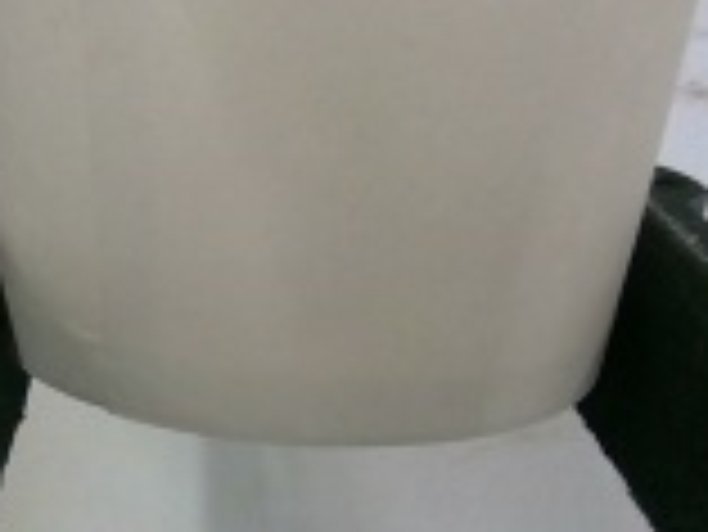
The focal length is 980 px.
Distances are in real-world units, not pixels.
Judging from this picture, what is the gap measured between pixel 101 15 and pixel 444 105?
0.02 m

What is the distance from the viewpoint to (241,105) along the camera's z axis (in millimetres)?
59

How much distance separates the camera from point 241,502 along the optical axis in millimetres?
218

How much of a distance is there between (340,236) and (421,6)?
0.050ft

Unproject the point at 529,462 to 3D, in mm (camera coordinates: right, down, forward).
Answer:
(39, 44, 228)

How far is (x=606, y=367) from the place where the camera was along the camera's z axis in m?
0.09

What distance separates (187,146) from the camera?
60 millimetres

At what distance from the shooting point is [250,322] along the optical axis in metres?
0.07

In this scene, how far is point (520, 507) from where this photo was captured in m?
0.22

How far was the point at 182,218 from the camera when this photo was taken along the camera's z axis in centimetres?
6.2

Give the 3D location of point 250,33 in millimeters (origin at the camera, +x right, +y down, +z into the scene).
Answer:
(-6, -13, 57)

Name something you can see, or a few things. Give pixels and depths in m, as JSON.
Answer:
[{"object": "cup", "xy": [344, 60], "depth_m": 0.058}]

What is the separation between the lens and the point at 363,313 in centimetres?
6.6

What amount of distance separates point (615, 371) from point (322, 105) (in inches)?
1.64
